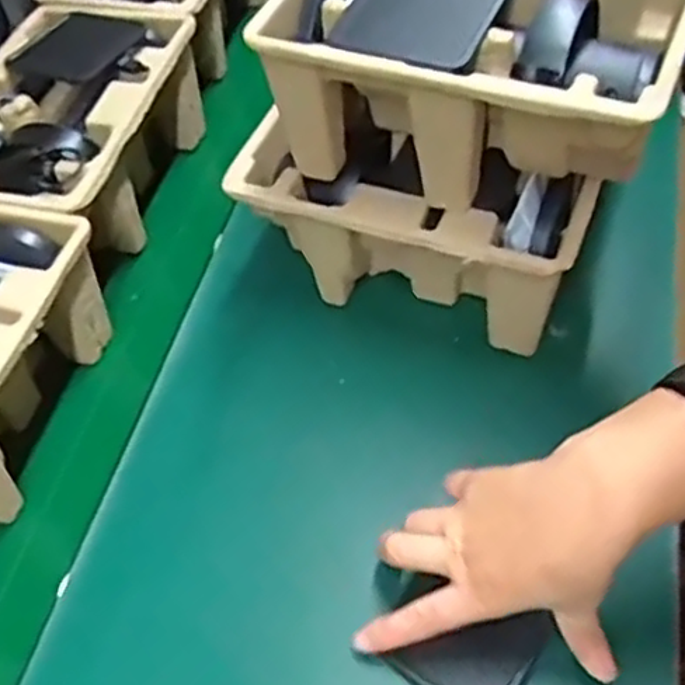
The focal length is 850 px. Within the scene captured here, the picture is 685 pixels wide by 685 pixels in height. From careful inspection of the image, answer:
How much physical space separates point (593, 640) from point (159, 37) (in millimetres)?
564

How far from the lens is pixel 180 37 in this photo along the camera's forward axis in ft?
2.19

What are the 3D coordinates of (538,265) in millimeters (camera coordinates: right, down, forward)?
(115, -45, 494)

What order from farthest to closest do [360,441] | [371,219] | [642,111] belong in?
[360,441] → [371,219] → [642,111]

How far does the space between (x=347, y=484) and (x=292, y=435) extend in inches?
2.03

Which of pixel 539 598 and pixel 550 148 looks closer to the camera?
pixel 539 598

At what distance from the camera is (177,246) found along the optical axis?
2.357ft

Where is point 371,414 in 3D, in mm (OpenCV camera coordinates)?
(20, 49, 583)

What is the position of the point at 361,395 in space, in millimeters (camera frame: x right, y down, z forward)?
(13, 36, 590)

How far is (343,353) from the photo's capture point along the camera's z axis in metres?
0.60

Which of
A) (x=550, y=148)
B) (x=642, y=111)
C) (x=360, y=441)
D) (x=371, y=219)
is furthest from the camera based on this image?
(x=360, y=441)

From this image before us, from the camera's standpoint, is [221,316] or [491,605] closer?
[491,605]

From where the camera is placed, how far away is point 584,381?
0.58m

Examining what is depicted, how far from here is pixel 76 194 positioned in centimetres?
57.1

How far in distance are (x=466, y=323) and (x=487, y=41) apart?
0.21 metres

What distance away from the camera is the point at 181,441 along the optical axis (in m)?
0.58

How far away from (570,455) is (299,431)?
0.23m

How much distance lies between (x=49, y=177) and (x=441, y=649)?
1.316ft

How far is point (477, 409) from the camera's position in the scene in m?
0.58

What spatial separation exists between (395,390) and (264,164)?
0.582 ft

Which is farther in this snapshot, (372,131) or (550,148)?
(372,131)

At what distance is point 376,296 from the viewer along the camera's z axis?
62.3 cm

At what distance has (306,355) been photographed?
1.984 ft
